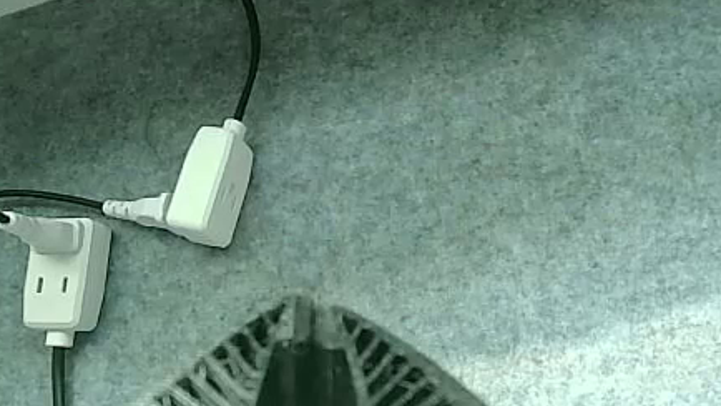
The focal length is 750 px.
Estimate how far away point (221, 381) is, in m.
0.106
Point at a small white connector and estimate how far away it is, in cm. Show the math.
Location: (70, 247)
Edges: (46, 344), (55, 218)
Size in pixels = sqrt((55 - 46)^2 + (344 - 218)^2) = 126 px
Real size: about 5.6 cm
Distance = focal length * real size / size in pixels = 750 * 5.6 / 126 = 33.3 cm
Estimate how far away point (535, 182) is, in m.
0.332
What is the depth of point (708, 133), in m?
0.327
